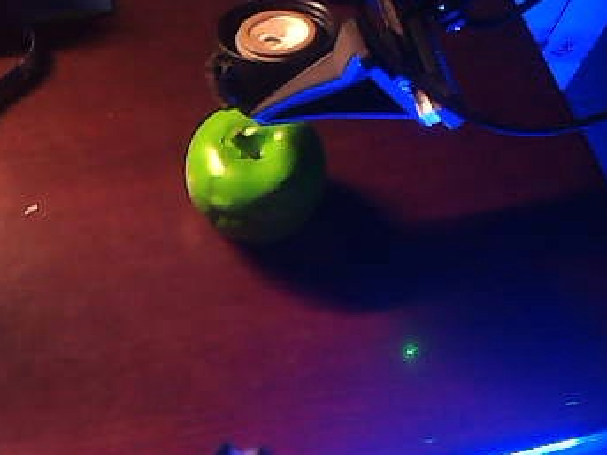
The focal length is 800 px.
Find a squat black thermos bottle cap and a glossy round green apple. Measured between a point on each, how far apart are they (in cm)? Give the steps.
Squat black thermos bottle cap: at (273, 34), depth ≈ 39.6 cm
Glossy round green apple: at (255, 172), depth ≈ 44.0 cm
Offset in the image plane ≈ 7.1 cm
Depth offset = 44.0 − 39.6 = 4.4 cm
Distance = √(offset in the image plane² + depth offset²) = √(7.1² + 4.4²) = 8.4 cm
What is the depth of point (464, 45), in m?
0.613
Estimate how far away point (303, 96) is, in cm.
37.6
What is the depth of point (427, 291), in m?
0.492
